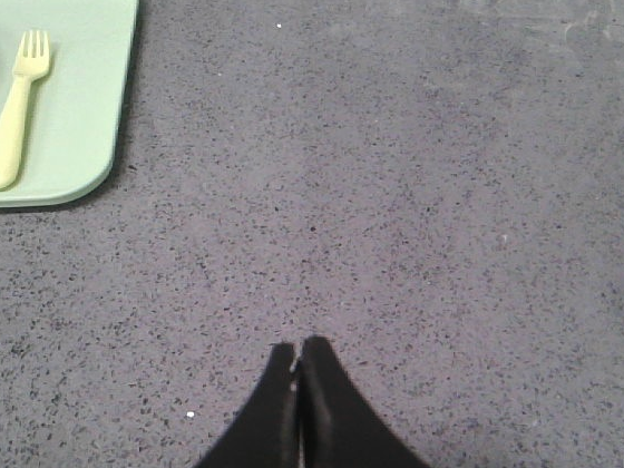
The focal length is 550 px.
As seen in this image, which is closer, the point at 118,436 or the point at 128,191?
the point at 118,436

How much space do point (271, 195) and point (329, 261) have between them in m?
0.06

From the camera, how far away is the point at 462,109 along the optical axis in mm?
401

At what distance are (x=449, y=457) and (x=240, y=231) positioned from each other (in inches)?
6.37

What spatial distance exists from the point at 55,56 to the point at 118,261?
211 millimetres

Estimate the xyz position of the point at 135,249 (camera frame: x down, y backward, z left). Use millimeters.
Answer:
(9, -309, 100)

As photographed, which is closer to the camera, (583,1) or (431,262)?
(431,262)

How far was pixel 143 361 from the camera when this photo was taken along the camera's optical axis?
26.7cm

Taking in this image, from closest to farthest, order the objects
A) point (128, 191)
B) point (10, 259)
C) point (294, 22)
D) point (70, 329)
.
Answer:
point (70, 329) < point (10, 259) < point (128, 191) < point (294, 22)

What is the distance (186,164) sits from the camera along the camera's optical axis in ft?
1.16

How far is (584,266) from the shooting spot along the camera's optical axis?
31.7cm

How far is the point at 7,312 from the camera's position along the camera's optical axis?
0.922ft

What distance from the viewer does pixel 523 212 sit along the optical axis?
34.0cm

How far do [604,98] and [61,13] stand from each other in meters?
0.44

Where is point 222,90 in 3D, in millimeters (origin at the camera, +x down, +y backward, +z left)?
(-106, -403, 66)

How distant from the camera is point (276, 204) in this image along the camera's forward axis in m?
0.34

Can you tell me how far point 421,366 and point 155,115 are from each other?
0.810ft

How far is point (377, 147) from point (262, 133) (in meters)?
0.08

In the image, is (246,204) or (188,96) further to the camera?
(188,96)

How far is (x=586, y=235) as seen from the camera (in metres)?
0.33

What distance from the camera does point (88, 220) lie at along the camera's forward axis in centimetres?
32.2

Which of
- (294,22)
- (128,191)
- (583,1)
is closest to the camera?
(128,191)

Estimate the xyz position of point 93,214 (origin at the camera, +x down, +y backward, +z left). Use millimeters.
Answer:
(-12, -324, 130)
